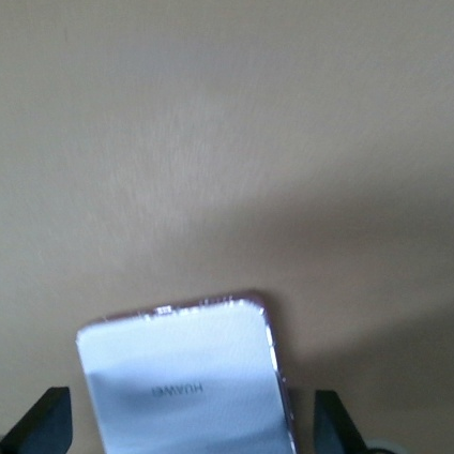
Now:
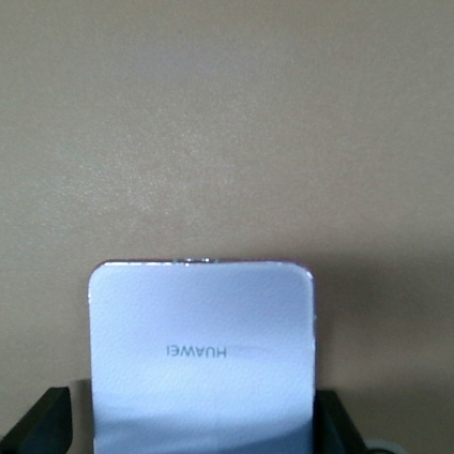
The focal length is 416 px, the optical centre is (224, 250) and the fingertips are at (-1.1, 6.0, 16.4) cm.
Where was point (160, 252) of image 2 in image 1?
[135, 299]
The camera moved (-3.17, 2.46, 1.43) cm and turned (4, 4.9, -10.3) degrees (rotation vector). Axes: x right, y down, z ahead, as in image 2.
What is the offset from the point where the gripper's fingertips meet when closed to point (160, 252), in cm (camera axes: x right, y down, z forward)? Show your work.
Same point in image 1: (135, 299)
Lens distortion: small
Without the rotation = (135, 299) rotated by (-4, -4.9, 10.3) degrees = (86, 309)
Parallax in x = 86 - 160 = -74 px
Pixels from centre = 86 - 224 = -138 px
Depth = (focal length * move right - pixels from centre * move ahead) / parallax = (416 * (-3.17) - (-138) * 1.43) / (-74) = (-1318.72 - (-197.34)) / (-74) = -1121.38 / (-74) = 15.2 cm
Right of the camera = (x - centre x) * depth / focal length = (160 - 224) * 15.2 / 416 = -2.3 cm
Down from the camera = (y - centre y) * depth / focal length = (252 - 250) * 15.2 / 416 = 0.1 cm
From the fingertips = (right, down, depth) - fingertips = (-2.3, 0.1, 15.2) - (-1.1, 6.0, 16.4) = (-1.2, -5.9, -1.2) cm
Between the fingers? no
